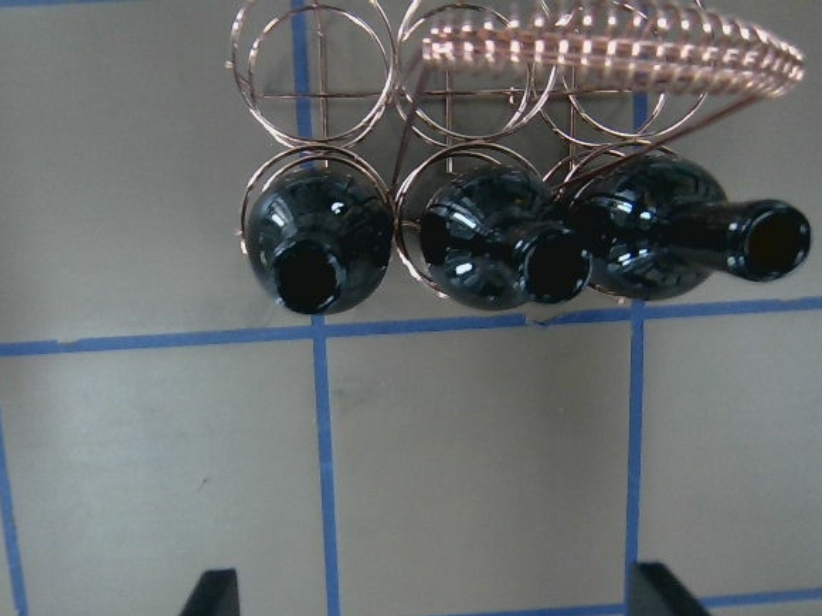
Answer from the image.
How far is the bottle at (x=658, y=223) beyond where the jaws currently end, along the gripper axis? Along where the gripper points, the separation between its tips and the bottle at (x=658, y=223) is 14.6cm.
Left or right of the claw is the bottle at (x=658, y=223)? The side of the gripper that the bottle at (x=658, y=223) is on is the right.
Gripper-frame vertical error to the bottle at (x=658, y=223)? For the arm to point straight at the bottle at (x=658, y=223), its up/down shift in gripper coordinates is 9.9cm up.
